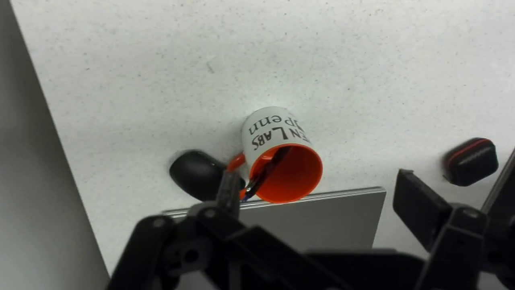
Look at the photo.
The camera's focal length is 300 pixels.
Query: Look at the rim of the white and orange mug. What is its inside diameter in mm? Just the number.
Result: 76
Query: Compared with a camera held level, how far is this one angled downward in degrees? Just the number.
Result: 58
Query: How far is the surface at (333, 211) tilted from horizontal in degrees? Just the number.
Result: 1
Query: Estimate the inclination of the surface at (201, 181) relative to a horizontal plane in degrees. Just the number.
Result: 5
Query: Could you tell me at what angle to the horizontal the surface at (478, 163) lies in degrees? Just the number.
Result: 7
